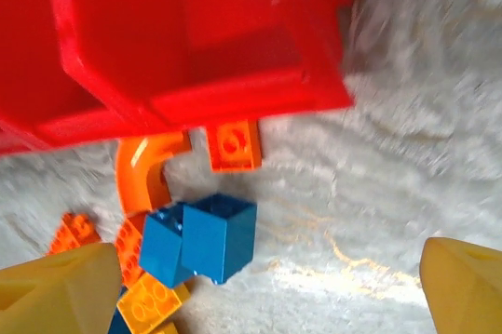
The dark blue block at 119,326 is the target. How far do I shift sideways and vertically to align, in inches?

4.6 inches left; 7.7 inches down

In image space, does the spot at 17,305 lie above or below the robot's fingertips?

below

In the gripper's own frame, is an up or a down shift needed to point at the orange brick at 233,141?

down

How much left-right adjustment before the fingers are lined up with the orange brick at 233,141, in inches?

0.8 inches left

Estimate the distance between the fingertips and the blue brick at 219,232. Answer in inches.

4.5 inches

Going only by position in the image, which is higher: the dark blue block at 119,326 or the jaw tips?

the jaw tips

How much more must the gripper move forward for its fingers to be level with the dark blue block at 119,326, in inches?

4.7 inches

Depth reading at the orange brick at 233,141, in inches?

8.6 inches

